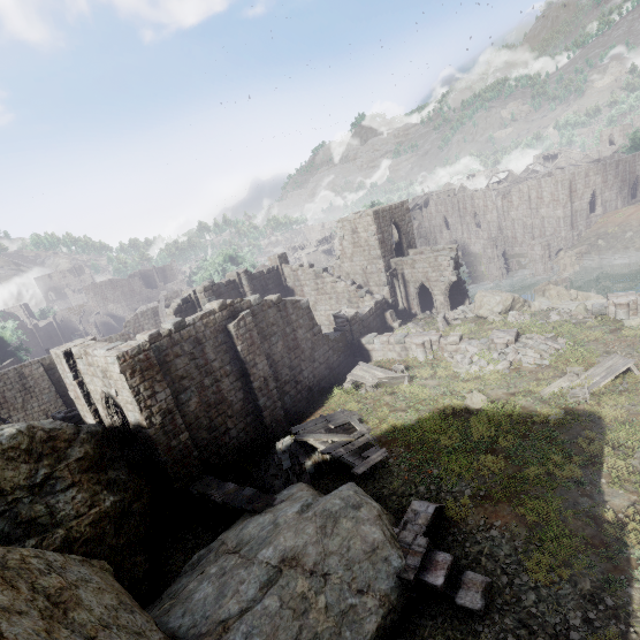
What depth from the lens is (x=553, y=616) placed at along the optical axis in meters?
7.54

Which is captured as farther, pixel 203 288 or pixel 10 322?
pixel 10 322

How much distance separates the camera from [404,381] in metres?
20.0

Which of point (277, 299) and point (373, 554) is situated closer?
point (373, 554)

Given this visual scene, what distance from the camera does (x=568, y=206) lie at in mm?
44303

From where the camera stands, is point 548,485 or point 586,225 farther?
point 586,225

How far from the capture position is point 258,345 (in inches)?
713

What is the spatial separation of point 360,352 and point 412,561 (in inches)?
671

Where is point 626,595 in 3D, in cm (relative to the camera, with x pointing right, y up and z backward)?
(659, -593, -747)

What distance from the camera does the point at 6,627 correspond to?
5403mm

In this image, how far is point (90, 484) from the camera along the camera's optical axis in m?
11.4

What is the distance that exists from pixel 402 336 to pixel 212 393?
40.6ft

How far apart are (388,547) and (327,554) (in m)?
1.58

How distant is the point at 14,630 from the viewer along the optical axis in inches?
215

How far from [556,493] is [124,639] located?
11.2m

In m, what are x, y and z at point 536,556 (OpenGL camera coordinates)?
(5.39, -5.88, -8.75)

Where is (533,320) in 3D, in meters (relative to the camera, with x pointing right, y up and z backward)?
(12.70, -0.06, -21.41)

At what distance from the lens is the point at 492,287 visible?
45295 mm

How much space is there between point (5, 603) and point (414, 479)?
11019 mm

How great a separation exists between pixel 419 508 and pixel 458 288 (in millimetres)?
26089

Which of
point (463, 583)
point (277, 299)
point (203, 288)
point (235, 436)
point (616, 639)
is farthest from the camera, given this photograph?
point (203, 288)

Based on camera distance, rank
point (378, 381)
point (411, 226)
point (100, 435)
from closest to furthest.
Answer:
point (100, 435) < point (378, 381) < point (411, 226)

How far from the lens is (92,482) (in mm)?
11519
